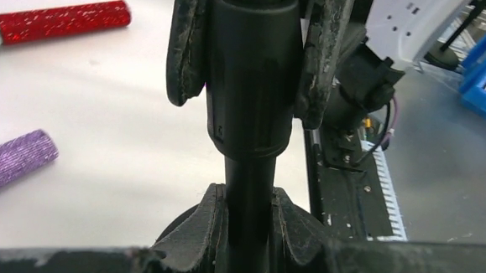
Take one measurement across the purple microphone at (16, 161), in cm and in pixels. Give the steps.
Physical size ≈ 3.6 cm
Edges: (6, 143), (24, 175)
Apparent size = √((24 − 6)² + (175 − 143)²) = 37 px
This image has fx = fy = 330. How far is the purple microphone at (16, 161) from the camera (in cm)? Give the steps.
Distance from the camera = focal length × physical size / apparent size = 330 × 3.6 / 37 = 32.1 cm
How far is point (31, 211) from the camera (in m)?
0.329
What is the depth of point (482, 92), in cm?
67.4
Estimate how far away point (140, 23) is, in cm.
55.8
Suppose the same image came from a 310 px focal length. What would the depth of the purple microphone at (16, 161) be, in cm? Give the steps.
Distance from the camera = focal length × physical size / apparent size = 310 × 3.6 / 37 = 30.2 cm
